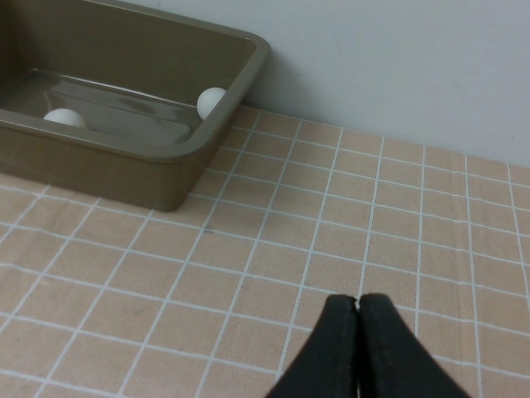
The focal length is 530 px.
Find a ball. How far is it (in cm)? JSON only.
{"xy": [205, 98], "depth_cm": 55.4}
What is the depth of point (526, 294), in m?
0.462
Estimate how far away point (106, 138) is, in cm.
39.5
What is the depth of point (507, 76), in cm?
54.7
